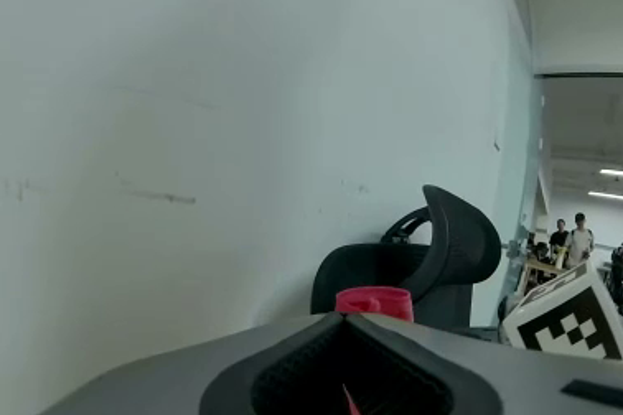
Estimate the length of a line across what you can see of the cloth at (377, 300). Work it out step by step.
Physical size ≈ 6.4 cm
Edges: (337, 296), (411, 305)
Size in pixels = √((411 - 337)² + (305 - 296)²) = 75 px
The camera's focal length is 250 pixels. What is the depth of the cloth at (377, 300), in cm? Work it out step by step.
Depth = focal length × physical size / size in pixels = 250 × 6.4 / 75 = 21.3 cm
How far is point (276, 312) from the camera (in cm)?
31.5
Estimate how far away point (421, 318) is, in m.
0.390
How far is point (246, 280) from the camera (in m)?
0.285
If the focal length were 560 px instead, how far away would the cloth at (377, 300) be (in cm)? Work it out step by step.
Depth = focal length × physical size / size in pixels = 560 × 6.4 / 75 = 47.8 cm
